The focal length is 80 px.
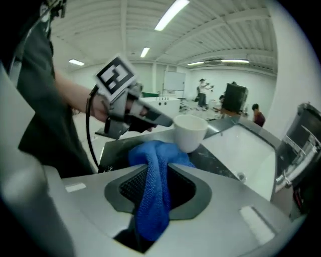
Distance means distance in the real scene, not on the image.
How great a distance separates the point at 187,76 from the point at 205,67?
145.6cm

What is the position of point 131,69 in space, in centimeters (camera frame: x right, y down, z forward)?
(-4.7, -9.4, 10.0)

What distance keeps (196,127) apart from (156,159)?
0.438 feet

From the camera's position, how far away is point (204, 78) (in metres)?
3.98

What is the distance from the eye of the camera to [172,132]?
27.9 cm

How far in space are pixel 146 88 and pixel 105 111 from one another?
5.60 m

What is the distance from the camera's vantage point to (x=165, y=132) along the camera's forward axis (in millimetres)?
280

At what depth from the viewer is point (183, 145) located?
0.17m

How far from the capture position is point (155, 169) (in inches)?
3.76

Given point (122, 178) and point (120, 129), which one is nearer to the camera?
point (122, 178)

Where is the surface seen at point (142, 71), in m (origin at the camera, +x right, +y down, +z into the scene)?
(-1.207, -3.766, 4.313)

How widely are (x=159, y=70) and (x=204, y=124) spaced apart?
19.072ft

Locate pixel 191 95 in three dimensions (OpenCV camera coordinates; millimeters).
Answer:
(2264, -2402, 5069)

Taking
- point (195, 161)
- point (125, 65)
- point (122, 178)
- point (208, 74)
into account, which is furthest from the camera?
point (208, 74)

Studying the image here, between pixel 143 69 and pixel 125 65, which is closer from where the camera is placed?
pixel 125 65

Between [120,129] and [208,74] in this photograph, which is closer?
[120,129]

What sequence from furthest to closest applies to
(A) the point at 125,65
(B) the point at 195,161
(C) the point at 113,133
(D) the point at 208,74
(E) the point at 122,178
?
(D) the point at 208,74 > (B) the point at 195,161 > (C) the point at 113,133 > (A) the point at 125,65 > (E) the point at 122,178

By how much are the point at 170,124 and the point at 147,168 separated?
11.7 cm

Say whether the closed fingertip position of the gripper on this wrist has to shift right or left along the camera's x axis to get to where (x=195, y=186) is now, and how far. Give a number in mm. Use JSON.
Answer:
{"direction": "right", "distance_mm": 37}

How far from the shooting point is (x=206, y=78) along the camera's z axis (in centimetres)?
387.7

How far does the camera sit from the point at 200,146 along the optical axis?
0.21m

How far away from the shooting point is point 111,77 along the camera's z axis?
95mm

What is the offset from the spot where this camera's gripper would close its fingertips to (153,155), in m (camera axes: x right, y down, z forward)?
(-0.003, -0.012, 0.001)

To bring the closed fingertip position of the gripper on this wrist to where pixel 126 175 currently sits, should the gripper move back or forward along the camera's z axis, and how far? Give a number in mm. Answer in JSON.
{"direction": "back", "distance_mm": 38}

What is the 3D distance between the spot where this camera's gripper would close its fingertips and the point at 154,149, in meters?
0.02

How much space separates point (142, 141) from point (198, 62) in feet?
17.98

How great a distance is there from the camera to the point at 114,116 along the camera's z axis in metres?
0.12
